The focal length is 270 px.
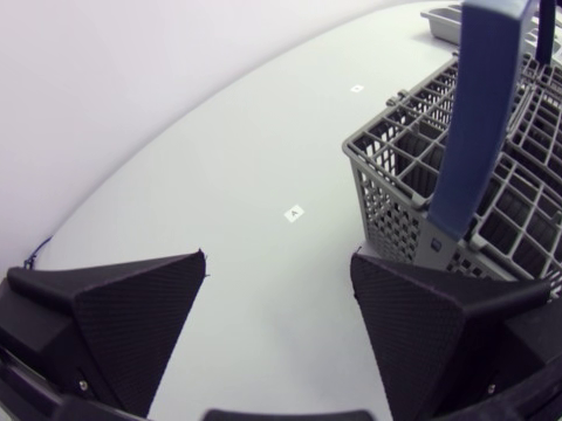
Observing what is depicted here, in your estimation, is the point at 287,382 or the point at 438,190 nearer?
the point at 438,190

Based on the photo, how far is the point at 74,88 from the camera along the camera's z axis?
348 millimetres

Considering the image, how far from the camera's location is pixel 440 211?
99 millimetres

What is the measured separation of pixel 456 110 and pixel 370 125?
0.091 meters

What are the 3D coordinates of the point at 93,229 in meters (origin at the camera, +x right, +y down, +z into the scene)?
(-0.345, 0.042, 0.399)

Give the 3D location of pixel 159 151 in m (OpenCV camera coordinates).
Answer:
(-0.230, -0.108, 0.456)

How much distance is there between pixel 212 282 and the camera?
10.35 inches

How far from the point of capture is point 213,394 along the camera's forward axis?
194 millimetres

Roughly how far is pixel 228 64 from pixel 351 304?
1.720 ft

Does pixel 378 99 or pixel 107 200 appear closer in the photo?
pixel 378 99

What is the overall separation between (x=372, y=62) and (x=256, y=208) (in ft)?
1.108

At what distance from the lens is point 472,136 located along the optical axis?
0.207 feet

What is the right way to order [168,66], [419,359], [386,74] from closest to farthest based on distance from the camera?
[419,359] < [386,74] < [168,66]

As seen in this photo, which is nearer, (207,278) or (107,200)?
(207,278)

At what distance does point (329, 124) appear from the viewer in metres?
0.339

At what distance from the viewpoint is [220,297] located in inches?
9.86

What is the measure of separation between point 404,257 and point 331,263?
0.242ft

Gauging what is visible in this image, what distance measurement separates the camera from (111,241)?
1.180 ft

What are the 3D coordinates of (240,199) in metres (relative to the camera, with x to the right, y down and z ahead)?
(-0.048, -0.013, 0.316)

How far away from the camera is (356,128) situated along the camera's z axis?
1.048 feet

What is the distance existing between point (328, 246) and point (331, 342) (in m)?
0.089

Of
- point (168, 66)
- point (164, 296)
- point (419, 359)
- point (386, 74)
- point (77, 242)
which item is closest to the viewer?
point (419, 359)

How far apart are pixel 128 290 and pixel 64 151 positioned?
21.63 inches
